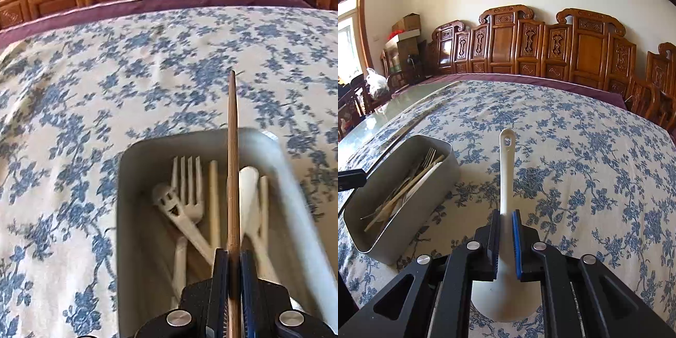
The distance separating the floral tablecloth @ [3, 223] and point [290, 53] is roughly 45 centimeters.
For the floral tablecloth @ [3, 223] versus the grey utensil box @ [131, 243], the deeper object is the floral tablecloth.
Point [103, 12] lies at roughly 102 centimeters from the camera.
